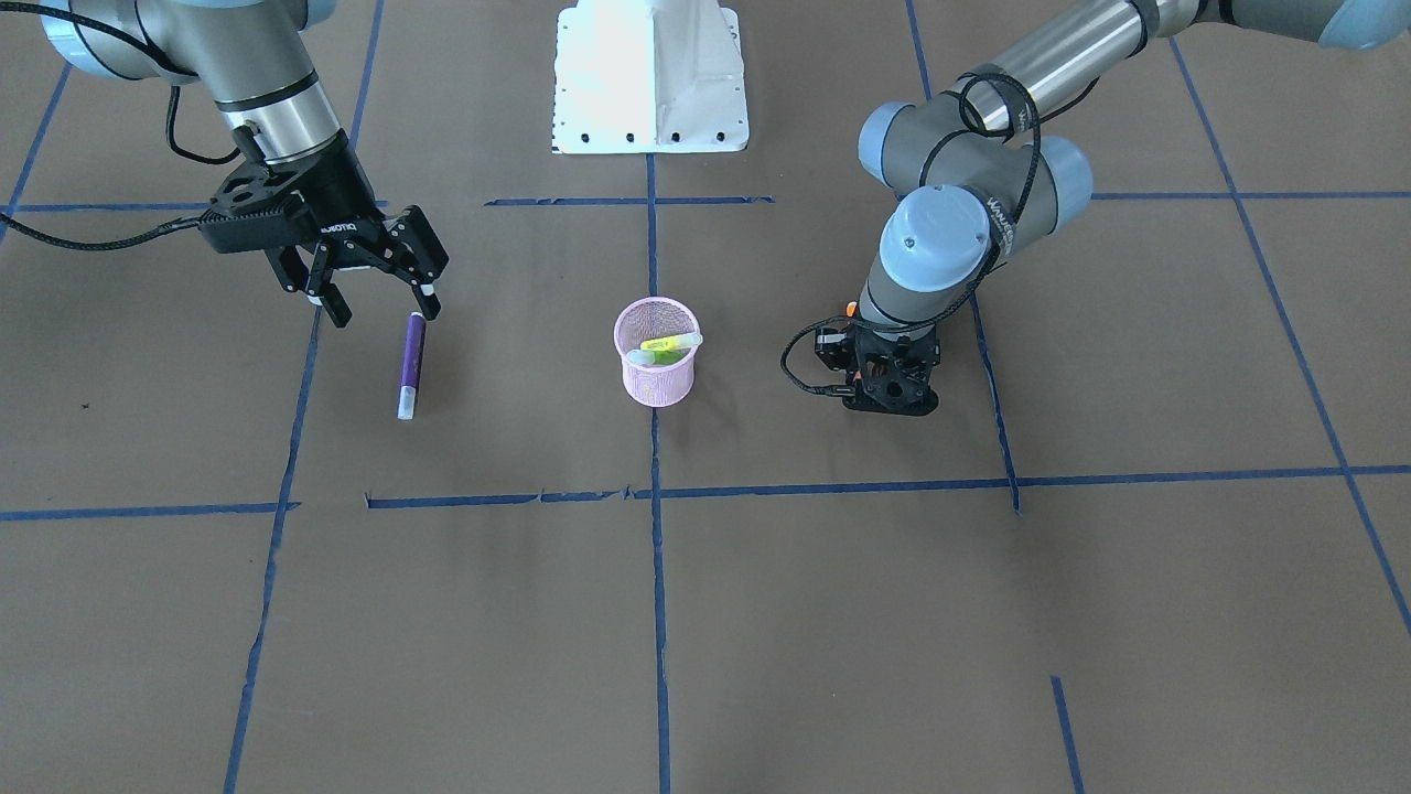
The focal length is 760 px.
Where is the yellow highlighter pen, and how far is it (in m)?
(663, 343), 0.842 m
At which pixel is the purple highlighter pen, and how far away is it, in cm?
(413, 351), 88.1 cm
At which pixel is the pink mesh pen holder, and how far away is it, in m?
(643, 320), 0.857 m
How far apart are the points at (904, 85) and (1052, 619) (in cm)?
75.8
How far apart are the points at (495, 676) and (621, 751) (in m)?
0.143
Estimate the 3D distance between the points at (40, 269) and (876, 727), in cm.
109.5
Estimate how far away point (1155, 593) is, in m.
0.813
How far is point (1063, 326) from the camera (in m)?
0.944
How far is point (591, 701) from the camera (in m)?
0.747
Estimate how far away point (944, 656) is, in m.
0.778
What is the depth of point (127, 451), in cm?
83.2
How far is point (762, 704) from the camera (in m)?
0.752
